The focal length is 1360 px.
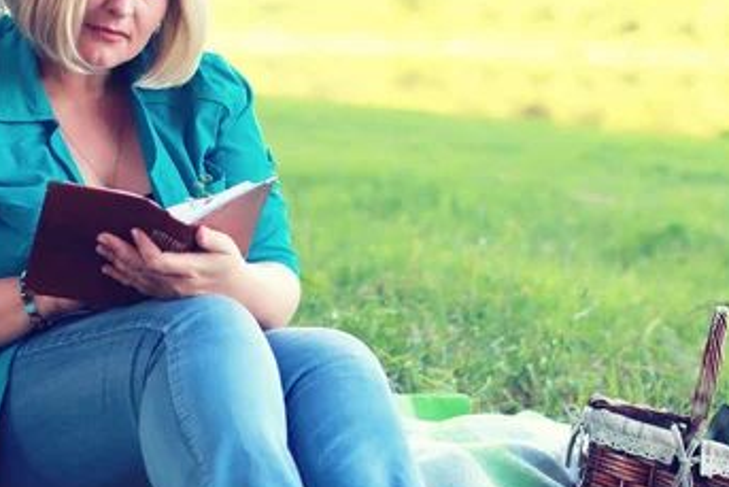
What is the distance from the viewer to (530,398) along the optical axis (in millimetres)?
3288

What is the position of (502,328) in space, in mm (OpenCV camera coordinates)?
(380, 234, 3720)

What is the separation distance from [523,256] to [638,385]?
5.71ft

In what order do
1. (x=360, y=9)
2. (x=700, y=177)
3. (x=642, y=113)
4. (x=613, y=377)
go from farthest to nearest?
1. (x=360, y=9)
2. (x=642, y=113)
3. (x=700, y=177)
4. (x=613, y=377)

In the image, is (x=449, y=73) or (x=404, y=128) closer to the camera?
(x=404, y=128)

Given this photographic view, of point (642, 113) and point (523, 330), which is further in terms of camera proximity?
point (642, 113)

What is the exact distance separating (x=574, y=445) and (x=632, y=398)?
62 centimetres

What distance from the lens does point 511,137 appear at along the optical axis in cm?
1005

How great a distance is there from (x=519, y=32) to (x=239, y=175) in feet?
94.2

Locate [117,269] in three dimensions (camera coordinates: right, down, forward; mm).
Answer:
(-348, 37, 1947)

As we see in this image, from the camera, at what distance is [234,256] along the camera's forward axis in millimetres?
2078

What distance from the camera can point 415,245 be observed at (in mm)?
4704

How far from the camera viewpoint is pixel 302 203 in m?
6.04

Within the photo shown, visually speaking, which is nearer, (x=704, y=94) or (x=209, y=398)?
(x=209, y=398)

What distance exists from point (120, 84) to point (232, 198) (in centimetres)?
55

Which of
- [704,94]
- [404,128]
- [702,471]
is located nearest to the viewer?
[702,471]

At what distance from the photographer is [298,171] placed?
717 centimetres

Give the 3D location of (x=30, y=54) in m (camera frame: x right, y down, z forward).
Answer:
(-0.56, -0.31, 2.32)

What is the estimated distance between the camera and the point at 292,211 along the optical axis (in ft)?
18.9

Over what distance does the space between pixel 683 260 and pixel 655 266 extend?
0.24 metres

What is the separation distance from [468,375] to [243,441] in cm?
172

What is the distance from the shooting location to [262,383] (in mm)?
1825

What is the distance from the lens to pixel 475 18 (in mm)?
33729
